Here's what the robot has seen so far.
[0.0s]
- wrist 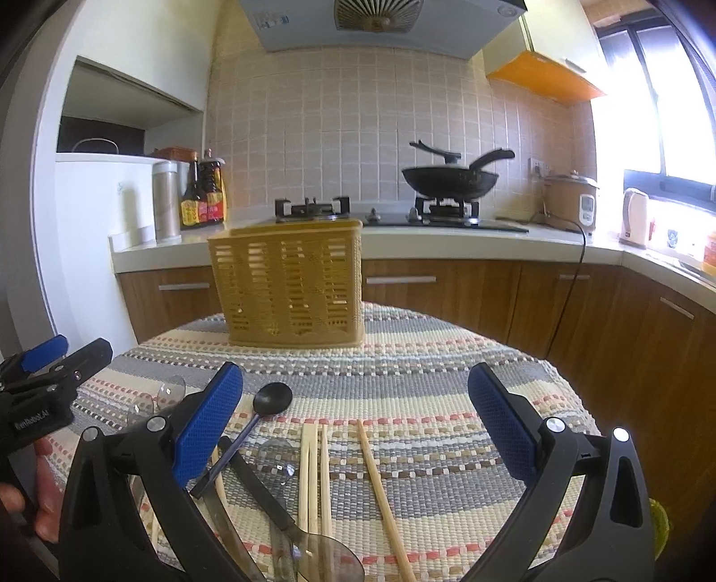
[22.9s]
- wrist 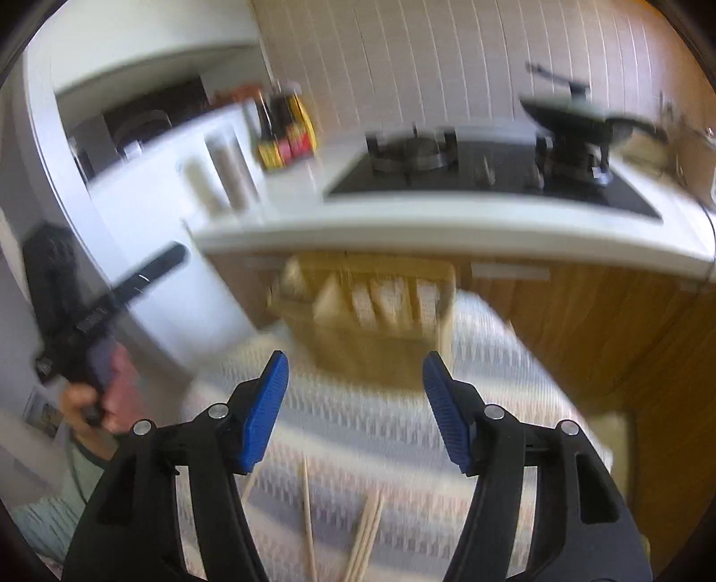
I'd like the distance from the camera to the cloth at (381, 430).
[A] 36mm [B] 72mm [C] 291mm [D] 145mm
[C] 291mm
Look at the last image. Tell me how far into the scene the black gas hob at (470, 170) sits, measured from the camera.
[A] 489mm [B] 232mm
[A] 489mm
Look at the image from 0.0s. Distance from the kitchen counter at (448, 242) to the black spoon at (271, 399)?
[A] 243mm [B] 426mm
[B] 426mm
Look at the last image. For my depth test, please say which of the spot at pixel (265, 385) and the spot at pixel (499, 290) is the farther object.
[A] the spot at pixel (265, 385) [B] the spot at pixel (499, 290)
[B] the spot at pixel (499, 290)
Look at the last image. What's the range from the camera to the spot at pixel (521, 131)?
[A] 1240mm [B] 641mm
[B] 641mm
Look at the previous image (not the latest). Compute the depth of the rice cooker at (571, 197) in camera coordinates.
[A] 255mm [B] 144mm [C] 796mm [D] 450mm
[C] 796mm
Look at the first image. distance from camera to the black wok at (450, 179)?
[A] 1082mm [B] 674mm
[B] 674mm
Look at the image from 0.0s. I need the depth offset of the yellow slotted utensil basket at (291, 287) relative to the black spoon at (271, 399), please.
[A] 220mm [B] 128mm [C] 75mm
[C] 75mm
